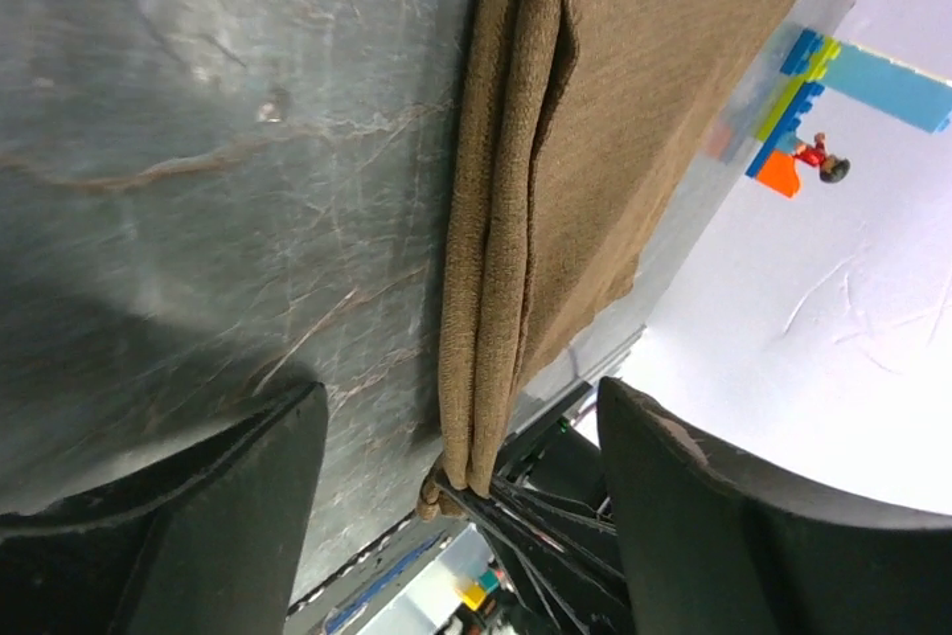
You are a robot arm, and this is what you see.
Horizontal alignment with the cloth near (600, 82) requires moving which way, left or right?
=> Right
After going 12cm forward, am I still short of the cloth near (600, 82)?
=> Nope
